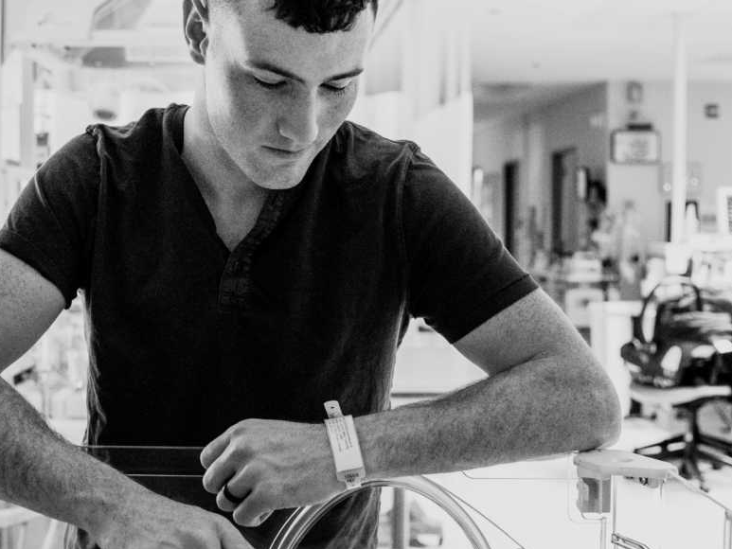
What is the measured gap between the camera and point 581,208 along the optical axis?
12.3m

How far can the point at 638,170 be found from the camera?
11.4 m

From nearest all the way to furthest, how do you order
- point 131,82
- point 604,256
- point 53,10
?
1. point 53,10
2. point 131,82
3. point 604,256

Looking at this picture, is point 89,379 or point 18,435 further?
point 89,379

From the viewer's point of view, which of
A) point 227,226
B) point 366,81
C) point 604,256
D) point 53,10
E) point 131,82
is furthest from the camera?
point 604,256

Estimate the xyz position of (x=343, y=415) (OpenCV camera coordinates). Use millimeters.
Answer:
(-29, 169, 1296)

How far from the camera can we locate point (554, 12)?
7779 mm

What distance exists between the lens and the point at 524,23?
8191 mm

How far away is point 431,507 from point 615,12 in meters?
4.76

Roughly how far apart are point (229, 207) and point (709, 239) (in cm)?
647

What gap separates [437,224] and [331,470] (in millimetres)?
374

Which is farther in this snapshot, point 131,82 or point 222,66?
point 131,82

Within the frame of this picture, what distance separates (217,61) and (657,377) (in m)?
4.71

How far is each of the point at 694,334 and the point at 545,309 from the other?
439 cm

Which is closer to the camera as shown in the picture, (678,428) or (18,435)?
(18,435)

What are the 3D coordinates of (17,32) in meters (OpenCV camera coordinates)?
(-1.28, -0.89, 3.81)

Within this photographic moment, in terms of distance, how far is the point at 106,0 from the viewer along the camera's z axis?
3798 millimetres

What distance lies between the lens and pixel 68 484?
1.06m

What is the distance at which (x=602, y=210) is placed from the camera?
455 inches

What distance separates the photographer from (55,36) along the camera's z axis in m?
3.78

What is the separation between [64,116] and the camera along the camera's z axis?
192 inches

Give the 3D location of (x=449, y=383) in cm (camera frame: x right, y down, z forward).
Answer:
(27, 36, 357)

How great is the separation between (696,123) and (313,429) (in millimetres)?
11402
